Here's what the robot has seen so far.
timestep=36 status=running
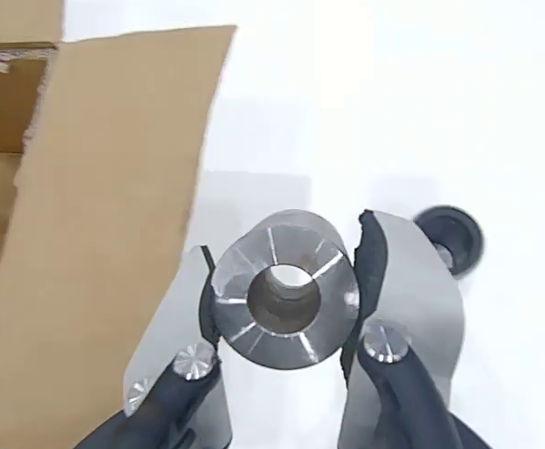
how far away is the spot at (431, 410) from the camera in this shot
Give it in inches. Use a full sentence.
The image puts the spot at (431, 410) at a depth of 2.8 inches.
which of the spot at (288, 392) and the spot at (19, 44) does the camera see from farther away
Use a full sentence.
Measured from the camera, the farther of the spot at (288, 392) and the spot at (19, 44) is the spot at (288, 392).
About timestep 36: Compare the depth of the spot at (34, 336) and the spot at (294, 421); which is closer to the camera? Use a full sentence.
Comparing the spot at (34, 336) with the spot at (294, 421), the nearer to the camera is the spot at (34, 336).
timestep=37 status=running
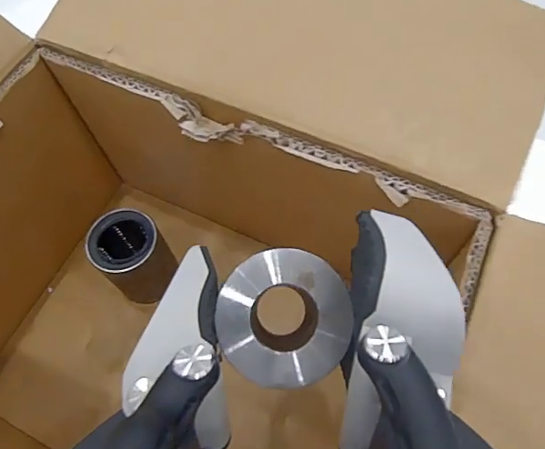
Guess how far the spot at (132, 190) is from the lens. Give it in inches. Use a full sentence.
From where the picture was taken, the spot at (132, 190) is about 16.3 inches away.
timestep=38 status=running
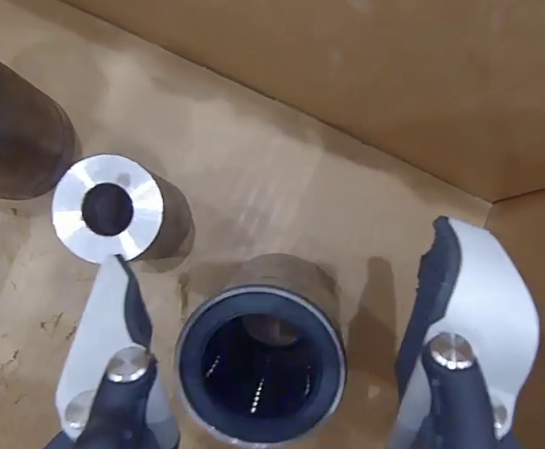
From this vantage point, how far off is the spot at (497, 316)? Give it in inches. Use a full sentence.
Measured from the camera, the spot at (497, 316) is 3.3 inches away.
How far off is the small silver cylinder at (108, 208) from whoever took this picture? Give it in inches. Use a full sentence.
The range from the camera to the small silver cylinder at (108, 208) is 6.2 inches.
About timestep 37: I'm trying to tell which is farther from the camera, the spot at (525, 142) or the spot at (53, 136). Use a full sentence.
As for the spot at (525, 142) and the spot at (53, 136), the farther away is the spot at (53, 136).
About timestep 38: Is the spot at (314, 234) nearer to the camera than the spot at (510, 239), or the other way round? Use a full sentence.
Looking at the spot at (510, 239) and the spot at (314, 234), what sits nearer the lens is the spot at (510, 239).
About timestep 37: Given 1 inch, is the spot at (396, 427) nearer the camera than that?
No.
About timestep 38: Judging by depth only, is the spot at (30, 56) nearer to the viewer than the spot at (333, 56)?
No.
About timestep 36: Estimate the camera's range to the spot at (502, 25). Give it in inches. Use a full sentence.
The spot at (502, 25) appears at a camera distance of 15.2 inches.
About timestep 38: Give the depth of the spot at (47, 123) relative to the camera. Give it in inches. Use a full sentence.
The spot at (47, 123) is at a depth of 7.1 inches.
